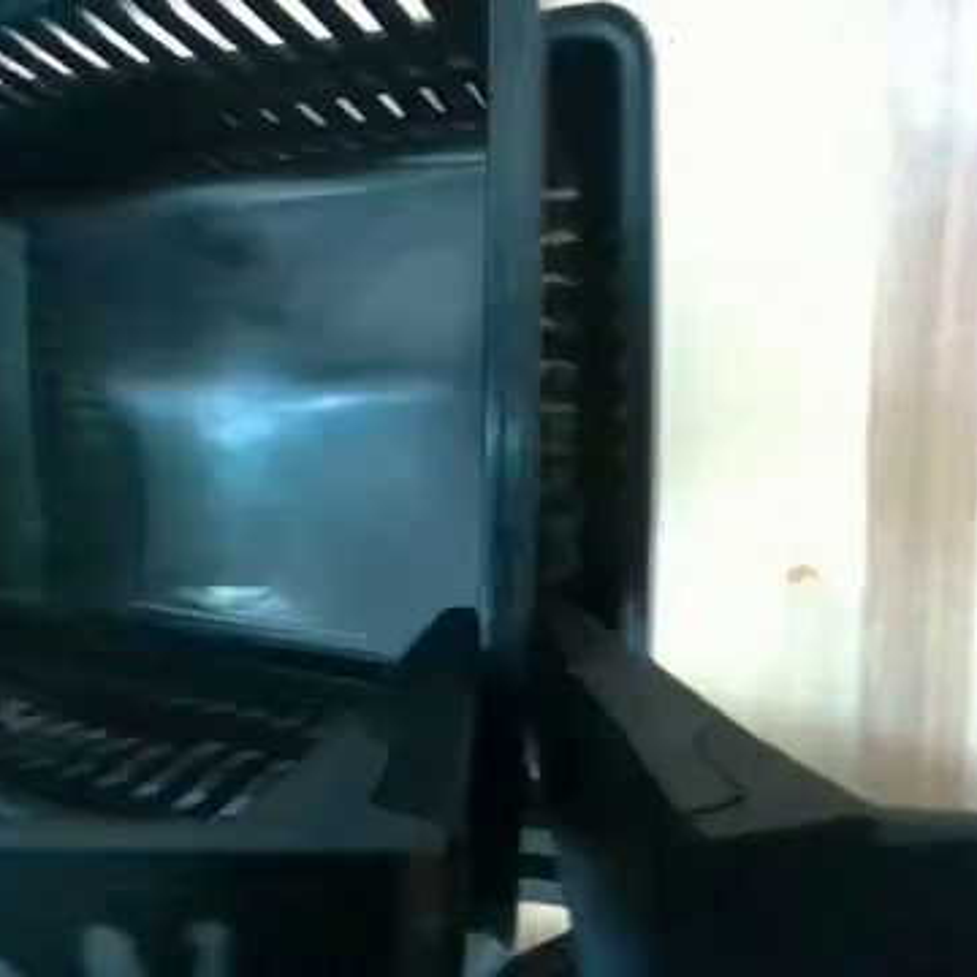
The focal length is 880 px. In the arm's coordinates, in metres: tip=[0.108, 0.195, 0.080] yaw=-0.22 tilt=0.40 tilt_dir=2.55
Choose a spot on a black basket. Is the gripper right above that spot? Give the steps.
Black basket: at (134, 405)
Going straight down, the gripper lands at: (618, 497)
Gap right in the picture ≈ -0.121 m
Gap up in the picture ≈ 0.015 m
Picture right, in the arm's axes = (cos(yaw), sin(yaw)) = (cos(-0.22), sin(-0.22)) = (0.976, -0.218)
Picture up, in the arm's axes = (-sin(yaw), cos(yaw)) = (0.218, 0.976)
Move = gap right * picture right + gap up * picture up = -0.121 * (0.976, -0.218) + 0.015 * (0.218, 0.976) = (-0.115, 0.041) m
Target = tip + move = (0.108, 0.195) + (-0.115, 0.041) = (-0.007, 0.236) m
Length of the move = sqrt((-0.115)^2 + 0.041^2) = 0.122 m
Lined up (within 0.02 m)? 0.122 >= 0.02, so no
